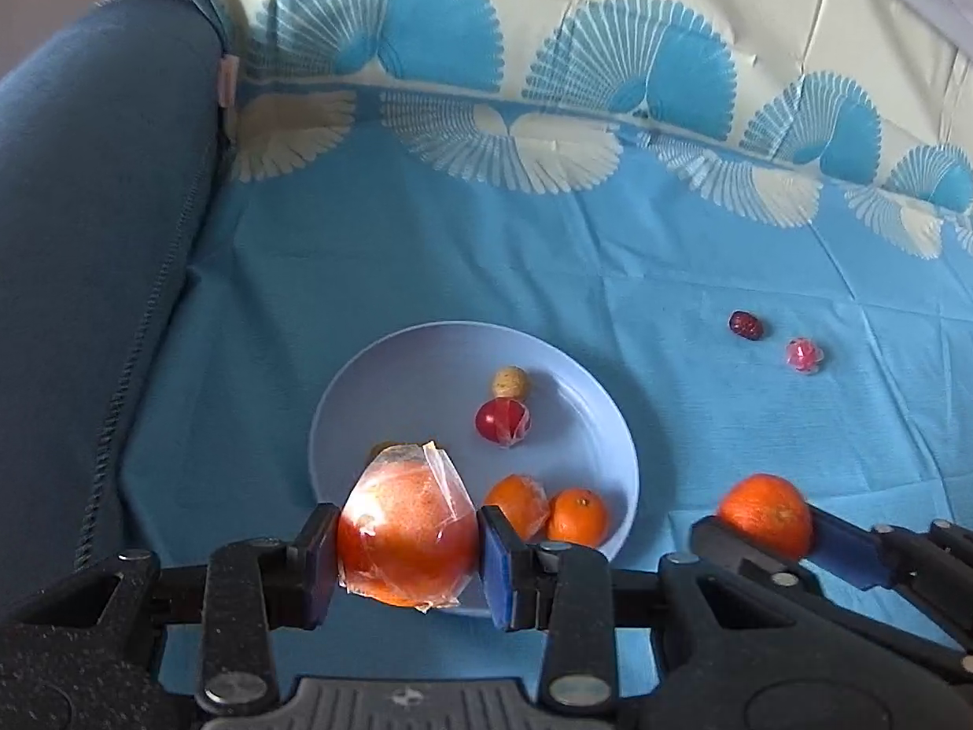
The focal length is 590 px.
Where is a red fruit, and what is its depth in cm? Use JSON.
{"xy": [504, 417], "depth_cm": 35.3}
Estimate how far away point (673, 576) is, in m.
0.089
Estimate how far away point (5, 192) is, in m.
0.257
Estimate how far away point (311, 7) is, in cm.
49.3
